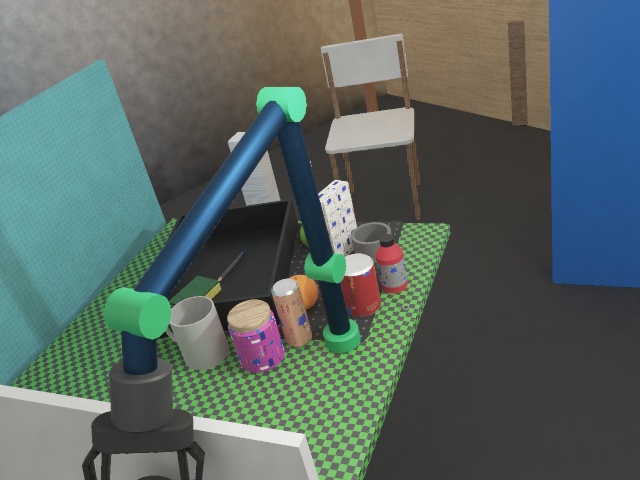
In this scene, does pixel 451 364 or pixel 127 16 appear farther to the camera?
pixel 127 16

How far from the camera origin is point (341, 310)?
1204 mm

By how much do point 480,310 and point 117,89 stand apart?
2.40 metres

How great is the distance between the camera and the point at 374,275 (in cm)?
128.7

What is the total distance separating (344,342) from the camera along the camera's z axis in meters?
1.22

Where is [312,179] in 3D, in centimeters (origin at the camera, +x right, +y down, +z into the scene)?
(-1.2, -9.8, 106.1)

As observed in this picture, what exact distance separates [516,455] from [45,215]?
156.8cm

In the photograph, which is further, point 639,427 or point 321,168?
point 321,168

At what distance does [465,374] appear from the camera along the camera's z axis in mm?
2414

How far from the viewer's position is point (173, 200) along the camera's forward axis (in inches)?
164.08

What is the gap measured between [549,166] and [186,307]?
109.93 inches

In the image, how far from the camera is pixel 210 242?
1.69m

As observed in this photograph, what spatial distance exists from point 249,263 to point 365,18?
353.0 centimetres

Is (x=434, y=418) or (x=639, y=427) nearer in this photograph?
(x=639, y=427)

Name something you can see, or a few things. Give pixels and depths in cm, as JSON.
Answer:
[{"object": "can", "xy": [360, 286], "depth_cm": 127.3}, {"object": "bottle", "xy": [391, 265], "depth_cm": 132.4}]

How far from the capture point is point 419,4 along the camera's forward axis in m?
4.31

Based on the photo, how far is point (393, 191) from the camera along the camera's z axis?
12.118 ft

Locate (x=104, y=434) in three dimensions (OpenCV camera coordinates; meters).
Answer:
(-0.256, 0.231, 0.777)
